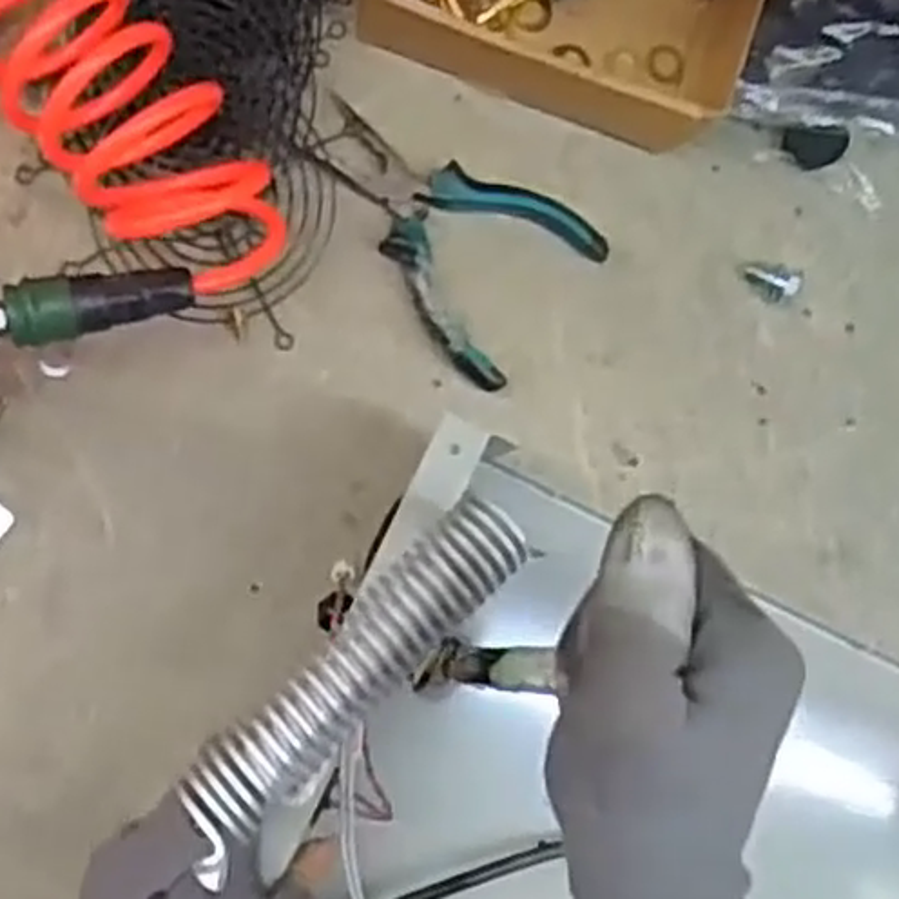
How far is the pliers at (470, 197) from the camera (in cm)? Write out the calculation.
Opposite edges: (332, 92), (501, 389)
Physical size parallel to the image plane ≈ 16.3 cm
Apparent size = √((501 − 332)² + (389 − 92)²) = 342 px
Focal length ≈ 1190 px
Distance = focal length × physical size ÷ apparent size = 1190 × 16.3 ÷ 342 = 56.7 cm
